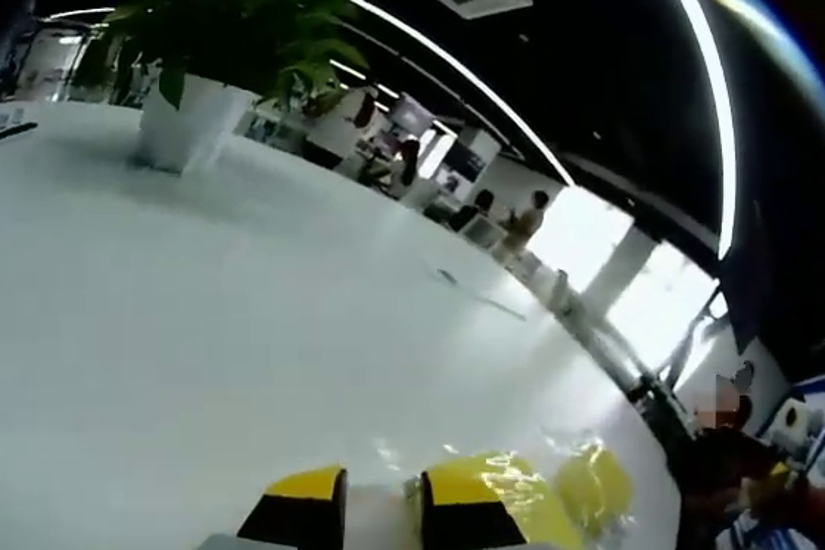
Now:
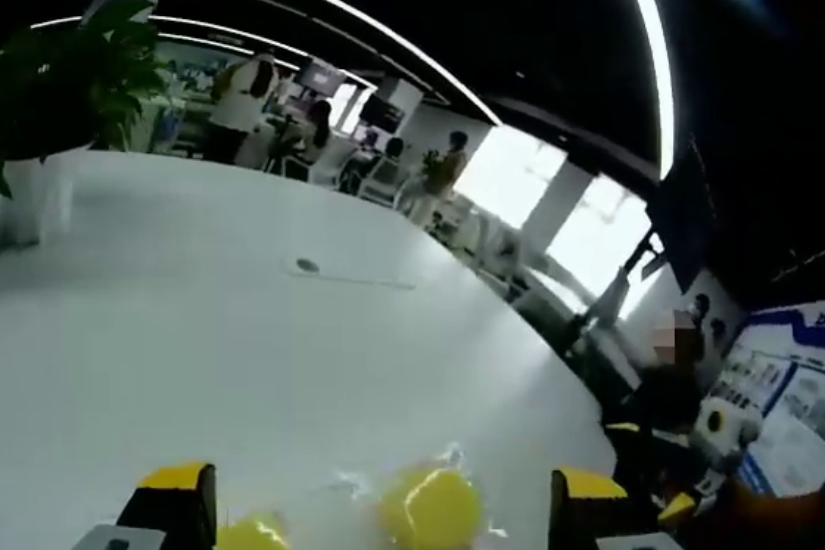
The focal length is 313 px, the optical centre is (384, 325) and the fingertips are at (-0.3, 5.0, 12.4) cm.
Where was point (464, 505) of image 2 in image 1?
[623, 477]
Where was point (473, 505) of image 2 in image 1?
[627, 479]
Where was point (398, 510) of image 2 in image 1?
[583, 472]
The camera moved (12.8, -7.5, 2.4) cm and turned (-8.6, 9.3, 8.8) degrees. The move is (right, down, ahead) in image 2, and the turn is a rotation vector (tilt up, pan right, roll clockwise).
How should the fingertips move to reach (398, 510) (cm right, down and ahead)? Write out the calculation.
In image 1: (583, 472)
Lens distortion: too large to triangulate
Depth ≈ 20.1 cm
Right of the camera ≈ 1.0 cm
Down from the camera ≈ 13.6 cm
From the fingertips = (right, down, depth) - fingertips = (1.0, 13.6, 20.1) - (-0.3, 5.0, 12.4) = (1.3, 8.6, 7.7) cm
Would closing now pinch that exact spot? no
